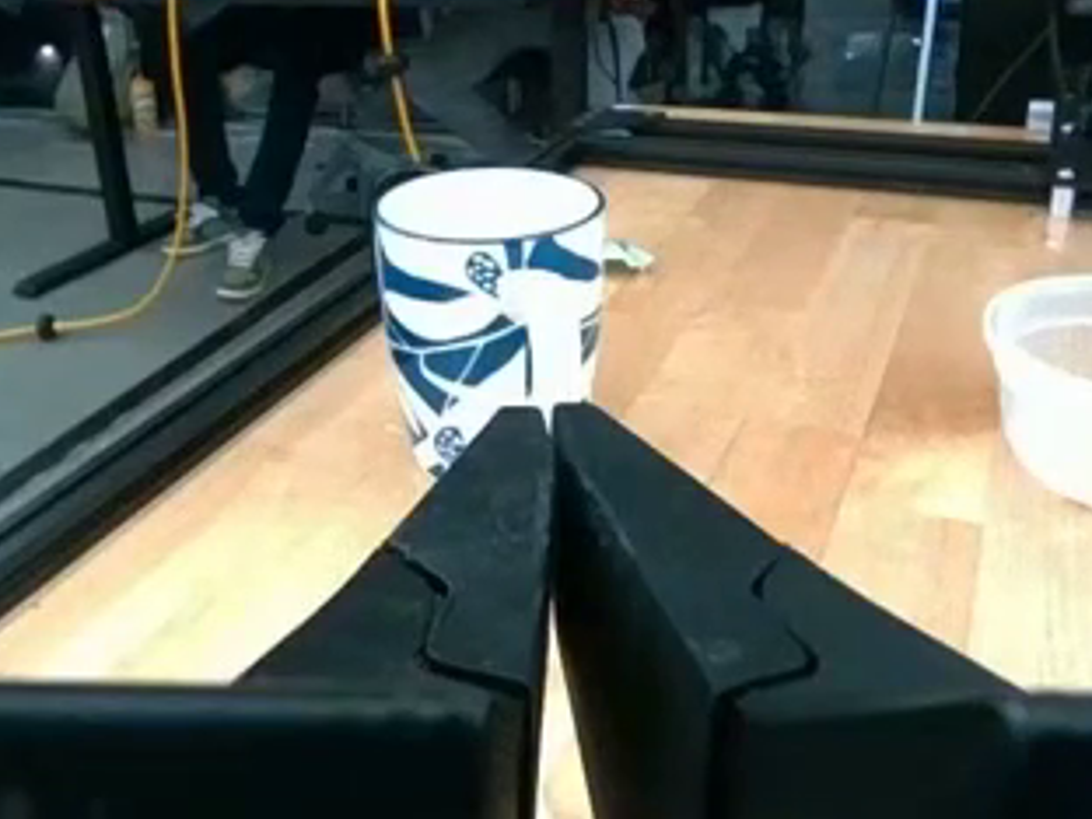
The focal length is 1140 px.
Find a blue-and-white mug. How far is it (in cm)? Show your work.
Position in the image: (519, 320)
Opposite edges: (386, 320), (596, 320)
Size in the image = 596 - 386 = 210 px
True size: about 7.6 cm
Depth = focal length * true size / size in the image = 1140 * 7.6 / 210 = 41.3 cm
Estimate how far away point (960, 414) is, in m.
0.463
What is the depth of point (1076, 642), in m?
0.336
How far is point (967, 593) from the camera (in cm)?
36.0
